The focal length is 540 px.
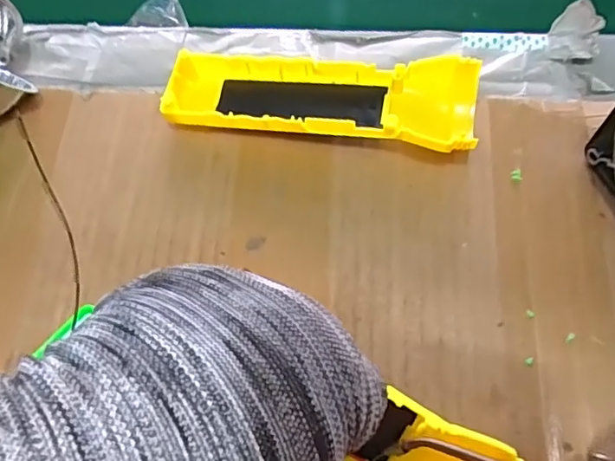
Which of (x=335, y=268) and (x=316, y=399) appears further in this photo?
(x=335, y=268)

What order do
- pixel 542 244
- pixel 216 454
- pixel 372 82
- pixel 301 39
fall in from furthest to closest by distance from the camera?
pixel 301 39
pixel 372 82
pixel 542 244
pixel 216 454

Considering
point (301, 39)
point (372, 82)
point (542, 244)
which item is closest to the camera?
point (542, 244)

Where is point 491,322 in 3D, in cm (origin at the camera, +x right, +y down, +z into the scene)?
(8.5, 4.2, 24.7)

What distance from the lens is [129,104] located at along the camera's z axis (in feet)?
1.024

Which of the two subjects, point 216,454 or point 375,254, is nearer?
point 216,454

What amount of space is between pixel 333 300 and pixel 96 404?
0.144 meters

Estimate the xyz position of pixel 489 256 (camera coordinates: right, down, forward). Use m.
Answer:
(0.088, 0.012, 0.260)

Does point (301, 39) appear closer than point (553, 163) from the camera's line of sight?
No

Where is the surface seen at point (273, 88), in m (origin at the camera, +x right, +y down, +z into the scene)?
(-0.020, -0.084, 0.317)

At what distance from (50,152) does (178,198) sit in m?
0.078

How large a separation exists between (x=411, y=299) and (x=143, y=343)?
0.484 ft

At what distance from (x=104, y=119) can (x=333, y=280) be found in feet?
0.536

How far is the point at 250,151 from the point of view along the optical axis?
0.290 meters

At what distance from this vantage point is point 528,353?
0.788 ft

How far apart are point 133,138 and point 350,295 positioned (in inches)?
5.95

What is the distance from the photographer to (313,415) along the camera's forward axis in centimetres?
13.1

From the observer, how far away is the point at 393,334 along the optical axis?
24.7cm

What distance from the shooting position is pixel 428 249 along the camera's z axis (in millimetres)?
263

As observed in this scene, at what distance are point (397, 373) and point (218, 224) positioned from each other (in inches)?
4.47

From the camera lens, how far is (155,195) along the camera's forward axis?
28.4 cm

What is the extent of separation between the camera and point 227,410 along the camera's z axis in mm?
125

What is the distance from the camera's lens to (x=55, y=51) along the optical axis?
330 mm
